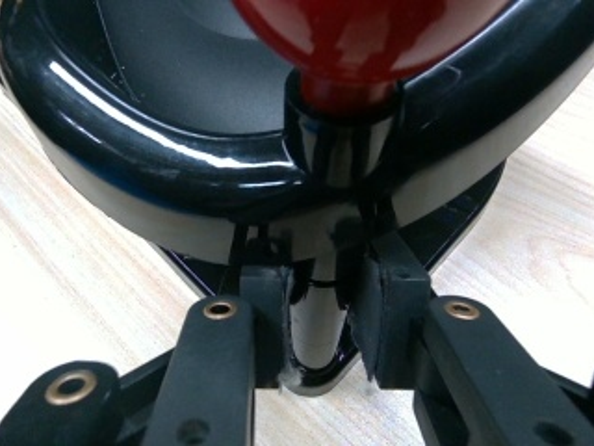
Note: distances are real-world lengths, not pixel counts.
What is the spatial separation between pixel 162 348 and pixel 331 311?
88 mm

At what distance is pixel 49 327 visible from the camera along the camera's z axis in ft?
0.513

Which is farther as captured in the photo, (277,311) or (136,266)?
(136,266)

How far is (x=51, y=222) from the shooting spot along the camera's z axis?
18.6 cm

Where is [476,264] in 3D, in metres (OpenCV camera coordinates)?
(0.076, 0.018, 0.174)

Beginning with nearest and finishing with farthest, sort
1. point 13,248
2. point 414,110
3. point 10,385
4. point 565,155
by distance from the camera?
1. point 414,110
2. point 10,385
3. point 13,248
4. point 565,155

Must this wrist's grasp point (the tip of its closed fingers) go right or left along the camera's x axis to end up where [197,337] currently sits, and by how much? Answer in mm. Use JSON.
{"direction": "left", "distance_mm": 21}

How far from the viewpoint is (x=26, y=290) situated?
16.5 cm

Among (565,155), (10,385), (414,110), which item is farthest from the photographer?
(565,155)

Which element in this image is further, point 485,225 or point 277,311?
point 485,225

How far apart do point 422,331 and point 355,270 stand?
20 mm

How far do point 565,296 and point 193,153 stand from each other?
0.166 metres

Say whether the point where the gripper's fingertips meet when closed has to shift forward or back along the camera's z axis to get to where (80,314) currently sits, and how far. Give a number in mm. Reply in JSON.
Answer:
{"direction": "forward", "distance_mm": 47}

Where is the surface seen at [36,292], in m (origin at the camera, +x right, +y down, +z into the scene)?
(-0.110, 0.029, 0.165)

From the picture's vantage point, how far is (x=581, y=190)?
0.198 meters

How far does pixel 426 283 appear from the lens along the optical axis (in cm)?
7.4

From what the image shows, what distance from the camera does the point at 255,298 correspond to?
75 millimetres

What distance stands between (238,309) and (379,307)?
0.026 m

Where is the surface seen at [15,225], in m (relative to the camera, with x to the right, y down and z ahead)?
(-0.133, 0.001, 0.185)

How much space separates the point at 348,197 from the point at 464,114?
22 mm

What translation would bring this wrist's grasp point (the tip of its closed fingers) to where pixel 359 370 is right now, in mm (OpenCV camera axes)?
(17, 46, 31)

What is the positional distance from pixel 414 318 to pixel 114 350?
12.3 centimetres

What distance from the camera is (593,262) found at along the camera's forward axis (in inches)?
6.89

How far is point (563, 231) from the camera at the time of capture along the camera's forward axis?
184mm

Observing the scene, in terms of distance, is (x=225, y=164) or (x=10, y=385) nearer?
(x=225, y=164)

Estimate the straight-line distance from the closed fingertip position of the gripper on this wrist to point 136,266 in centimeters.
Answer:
9.7

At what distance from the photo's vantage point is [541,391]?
5.4cm
